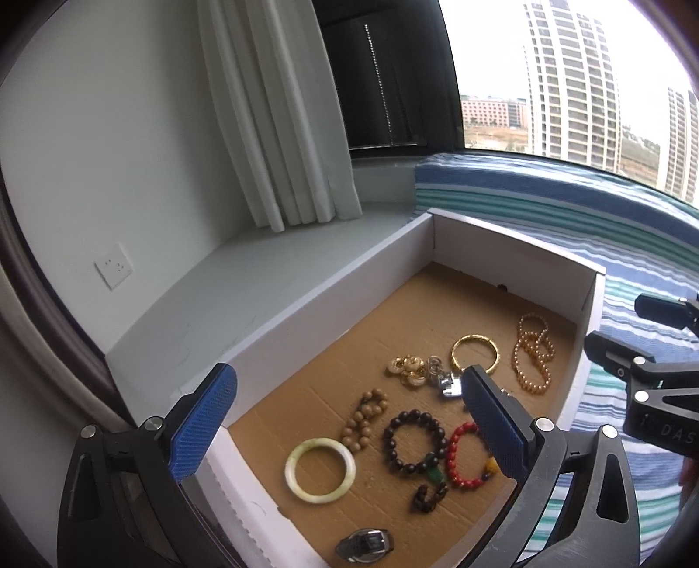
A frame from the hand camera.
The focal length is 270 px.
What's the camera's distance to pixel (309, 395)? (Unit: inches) 13.3 in
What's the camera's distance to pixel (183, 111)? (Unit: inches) 19.3 in
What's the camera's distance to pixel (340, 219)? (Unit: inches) 28.8 in
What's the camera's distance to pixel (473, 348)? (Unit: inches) 13.3 in
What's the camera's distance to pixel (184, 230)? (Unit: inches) 24.9 in
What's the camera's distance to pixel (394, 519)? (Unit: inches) 7.8 in
